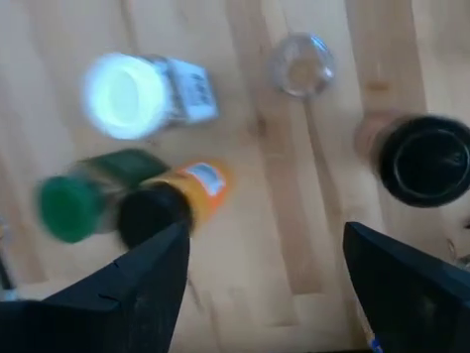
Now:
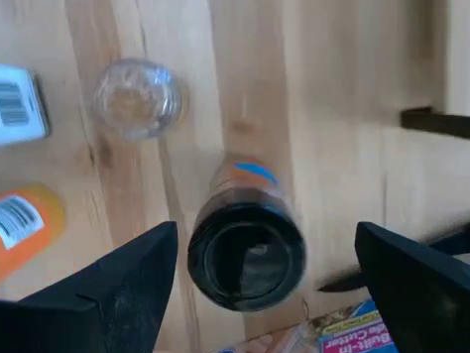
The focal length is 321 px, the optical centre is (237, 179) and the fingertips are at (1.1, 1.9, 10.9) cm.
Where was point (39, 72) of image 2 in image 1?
[209, 68]
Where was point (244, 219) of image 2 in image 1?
[424, 129]
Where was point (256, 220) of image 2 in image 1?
[435, 128]
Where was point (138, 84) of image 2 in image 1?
[309, 54]
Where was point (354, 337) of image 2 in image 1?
out of view
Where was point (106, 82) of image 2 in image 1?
[287, 56]
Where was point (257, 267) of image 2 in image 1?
[438, 166]
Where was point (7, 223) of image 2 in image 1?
[206, 179]
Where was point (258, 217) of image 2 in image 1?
[436, 125]
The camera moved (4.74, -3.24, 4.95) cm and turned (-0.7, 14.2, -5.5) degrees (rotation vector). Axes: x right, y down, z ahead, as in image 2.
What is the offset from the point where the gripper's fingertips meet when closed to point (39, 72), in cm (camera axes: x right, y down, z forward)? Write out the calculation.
Same point in image 1: (209, 68)
Lens distortion: small
With the camera's turn undone = (209, 68) rotated by (0.7, -14.2, 5.5) degrees = (137, 52)
Disparity in x = 137 - 39 = 98 px
Pixels from centre = 137 - 237 = -100 px
Depth = (focal length · move right - pixels from centre · move ahead) / disparity = (321 · 4.74 - (-100) · 4.95) / 98 = (1521.54 - (-495)) / 98 = 2016.54 / 98 = 20.6 cm
Right of the camera ≈ -12.9 cm
Down from the camera ≈ -6.9 cm
From the fingertips = (right, down, depth) - fingertips = (-12.9, -6.9, 20.6) - (1.1, 1.9, 10.9) = (-14.0, -8.8, 9.7) cm
Would closing now pinch that exact spot? no
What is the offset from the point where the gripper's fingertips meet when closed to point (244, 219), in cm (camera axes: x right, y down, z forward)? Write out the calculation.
Same point in image 1: (424, 129)
Lens distortion: small
With the camera's turn undone = (424, 129) rotated by (0.7, -14.2, 5.5) degrees = (333, 143)
Disparity in x = 333 - 244 = 89 px
Pixels from centre = 333 - 237 = 96 px
Depth = (focal length · move right - pixels from centre · move ahead) / disparity = (321 · 4.74 - 96 · 4.95) / 89 = (1521.54 - 475.2) / 89 = 1046.34 / 89 = 11.8 cm
Right of the camera = (x - centre x) · depth / focal length = (244 - 237) · 11.8 / 321 = 0.3 cm
Down from the camera = (y - centre y) · depth / focal length = (219 - 179) · 11.8 / 321 = 1.5 cm
From the fingertips = (right, down, depth) - fingertips = (0.3, 1.5, 11.8) - (1.1, 1.9, 10.9) = (-0.8, -0.4, 0.9) cm
Would closing now pinch that exact spot? maybe
